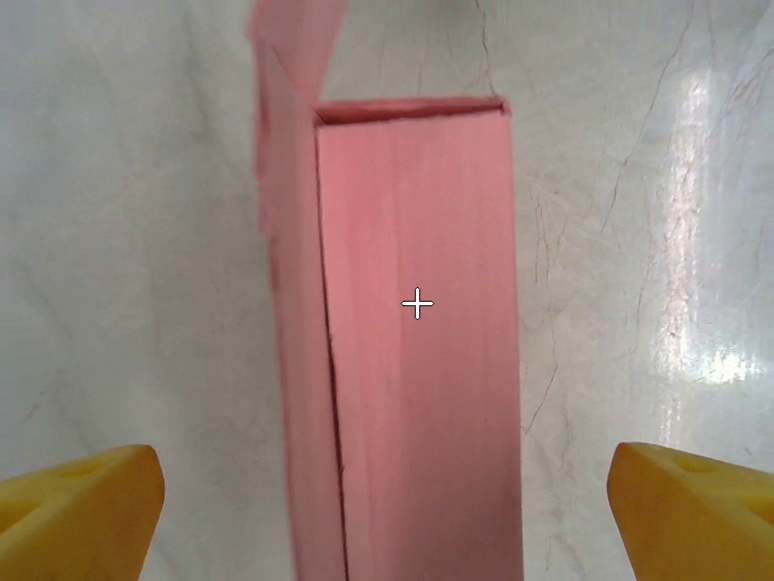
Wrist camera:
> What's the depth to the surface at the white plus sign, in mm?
95 mm
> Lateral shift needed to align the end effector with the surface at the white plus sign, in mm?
right 7 mm
